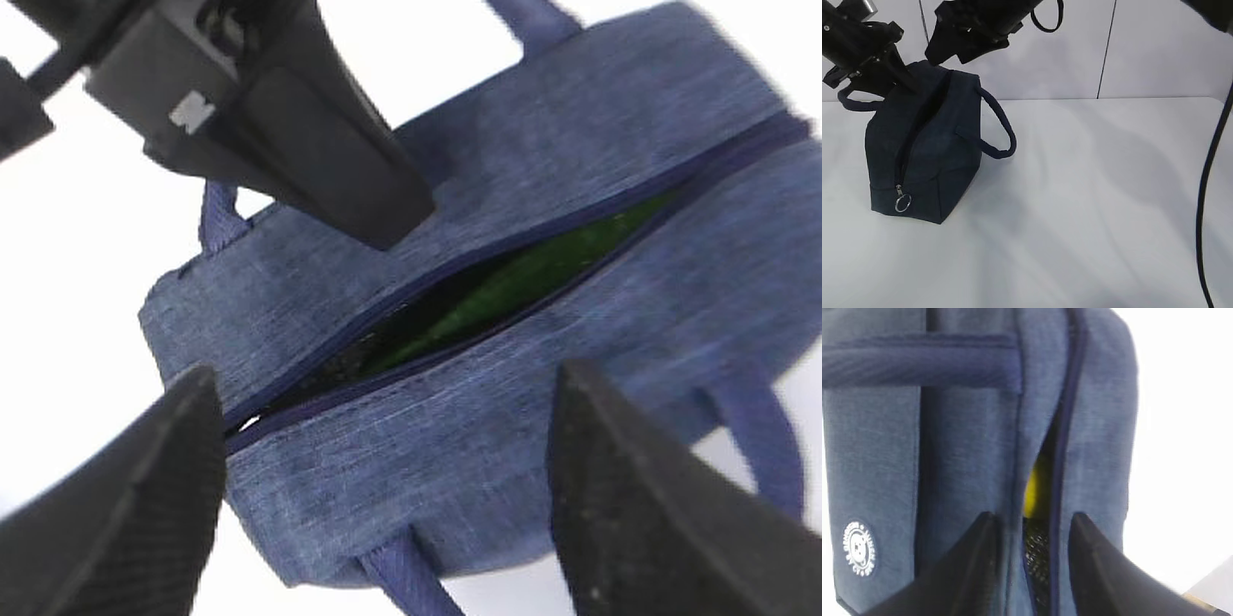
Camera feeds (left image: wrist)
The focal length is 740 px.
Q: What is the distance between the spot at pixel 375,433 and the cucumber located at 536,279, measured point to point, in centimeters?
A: About 6.0 cm, straight-line.
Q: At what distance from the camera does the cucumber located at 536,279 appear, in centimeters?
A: Roughly 20.6 cm.
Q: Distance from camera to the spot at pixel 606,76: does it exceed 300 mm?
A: No
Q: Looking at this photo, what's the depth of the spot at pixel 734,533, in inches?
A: Looks like 3.0 in.
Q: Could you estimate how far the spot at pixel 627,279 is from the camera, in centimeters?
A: Around 19.0 cm.
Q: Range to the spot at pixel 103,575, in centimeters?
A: Around 7.1 cm.
